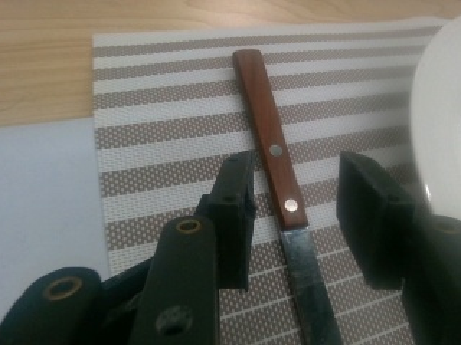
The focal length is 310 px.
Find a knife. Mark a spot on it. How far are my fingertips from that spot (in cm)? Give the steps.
Where the fingertips would meet: pixel (293, 190), depth ~ 11.2 cm
Knife: pixel (281, 190), depth ~ 14.1 cm
Ahead = object depth - fingertip depth = 14.1 - 11.2 = 2.9 cm
Right of the fingertips ~ -0.3 cm
Down from the fingertips ~ 0.2 cm
Total distance = sqrt(ahead**2 + right**2 + down**2) = sqrt(2.9**2 + (-0.3)**2 + 0.2**2) = 2.9 cm
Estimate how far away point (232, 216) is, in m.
0.08
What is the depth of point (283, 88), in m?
0.17
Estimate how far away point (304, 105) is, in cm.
17.3
